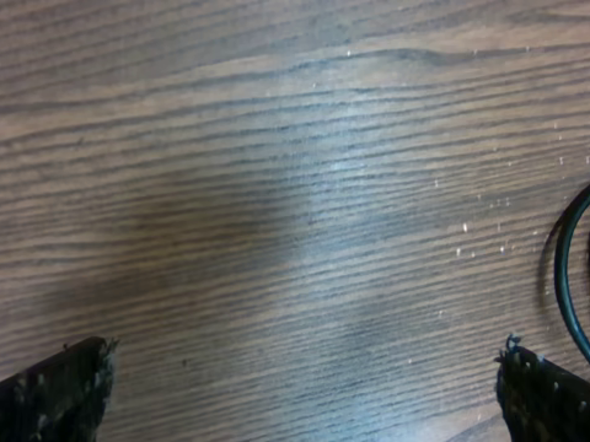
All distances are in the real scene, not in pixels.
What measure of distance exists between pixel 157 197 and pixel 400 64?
11.2cm

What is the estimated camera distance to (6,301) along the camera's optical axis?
0.510 ft

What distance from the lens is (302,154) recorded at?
0.162 metres

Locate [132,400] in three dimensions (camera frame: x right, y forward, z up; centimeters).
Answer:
(-6.5, 16.0, -7.2)

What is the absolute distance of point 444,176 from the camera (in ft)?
0.548

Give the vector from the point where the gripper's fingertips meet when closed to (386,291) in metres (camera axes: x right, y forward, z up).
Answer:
(0.036, 0.072, 0.004)

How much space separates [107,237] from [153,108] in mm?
53

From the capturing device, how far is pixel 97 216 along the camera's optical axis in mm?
157

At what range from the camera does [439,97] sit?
0.544 ft

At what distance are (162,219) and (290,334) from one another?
6.9cm

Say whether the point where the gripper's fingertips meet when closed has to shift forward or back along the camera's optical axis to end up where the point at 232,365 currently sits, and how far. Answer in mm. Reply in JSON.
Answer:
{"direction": "forward", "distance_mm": 68}

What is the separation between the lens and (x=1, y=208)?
0.154 metres

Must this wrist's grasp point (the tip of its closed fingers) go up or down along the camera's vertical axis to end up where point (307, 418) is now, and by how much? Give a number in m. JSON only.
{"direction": "down", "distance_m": 0.049}

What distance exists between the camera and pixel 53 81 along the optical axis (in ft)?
0.505

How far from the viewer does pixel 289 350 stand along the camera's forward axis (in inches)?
6.48

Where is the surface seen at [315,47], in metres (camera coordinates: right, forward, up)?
(0.008, 0.161, 0.070)

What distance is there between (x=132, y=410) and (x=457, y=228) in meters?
0.153

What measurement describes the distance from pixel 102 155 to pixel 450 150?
14.1cm

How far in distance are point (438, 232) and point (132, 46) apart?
0.144m

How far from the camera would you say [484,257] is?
170 millimetres

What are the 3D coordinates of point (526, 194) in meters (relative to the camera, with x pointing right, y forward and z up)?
(0.101, 0.170, 0.012)

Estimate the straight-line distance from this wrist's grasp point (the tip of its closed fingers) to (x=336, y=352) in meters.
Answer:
0.076
